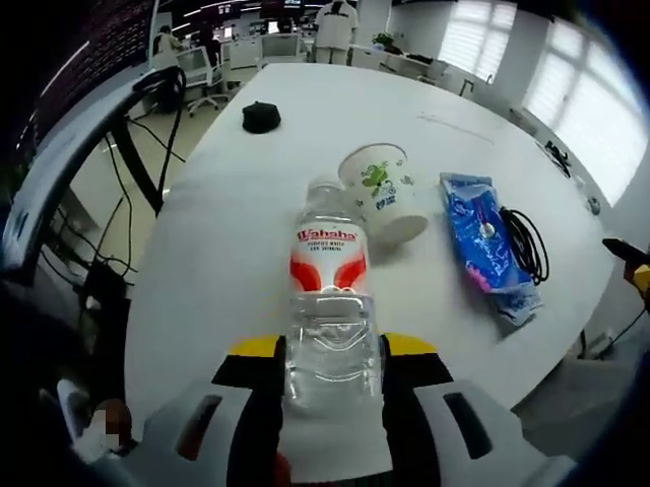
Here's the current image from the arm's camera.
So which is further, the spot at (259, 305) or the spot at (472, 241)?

The spot at (472, 241)

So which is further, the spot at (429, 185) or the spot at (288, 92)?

The spot at (288, 92)

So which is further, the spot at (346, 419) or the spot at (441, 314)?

The spot at (441, 314)

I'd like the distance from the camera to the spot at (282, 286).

Roughly 0.171 m

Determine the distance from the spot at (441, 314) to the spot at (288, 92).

Roughly 0.542 m

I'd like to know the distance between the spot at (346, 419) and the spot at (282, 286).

Roughly 0.119 m

